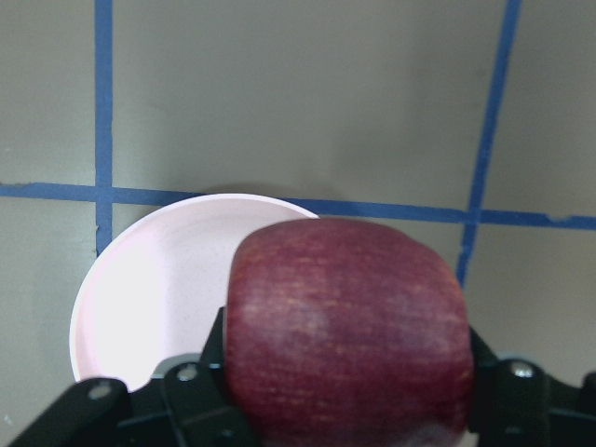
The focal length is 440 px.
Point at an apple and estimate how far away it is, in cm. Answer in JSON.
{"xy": [346, 345], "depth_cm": 10.7}
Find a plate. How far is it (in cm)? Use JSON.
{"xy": [152, 293], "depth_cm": 28.1}
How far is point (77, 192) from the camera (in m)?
0.270
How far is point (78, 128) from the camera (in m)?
0.263
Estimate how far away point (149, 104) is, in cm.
26.4
